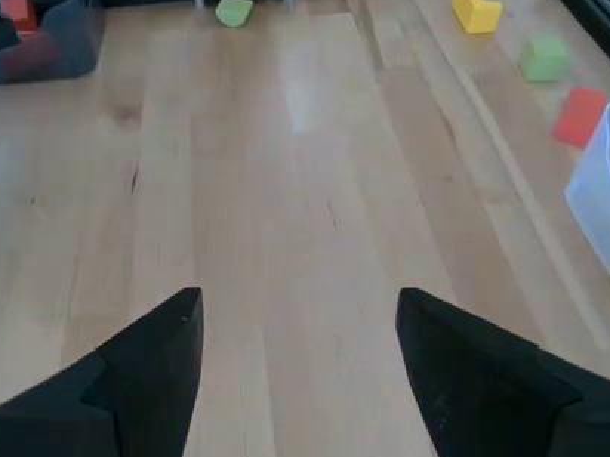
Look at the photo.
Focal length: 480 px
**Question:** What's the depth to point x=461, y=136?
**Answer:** I'd say 45.5 centimetres.

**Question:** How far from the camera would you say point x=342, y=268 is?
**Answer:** Approximately 36.7 centimetres.

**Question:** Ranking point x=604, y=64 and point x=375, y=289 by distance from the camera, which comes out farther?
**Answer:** Point x=604, y=64.

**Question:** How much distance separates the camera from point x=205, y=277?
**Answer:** I'd estimate 35.9 centimetres.

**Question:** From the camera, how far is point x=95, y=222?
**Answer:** It's about 38.5 centimetres away.

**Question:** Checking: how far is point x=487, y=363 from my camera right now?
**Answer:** 7.4 centimetres.

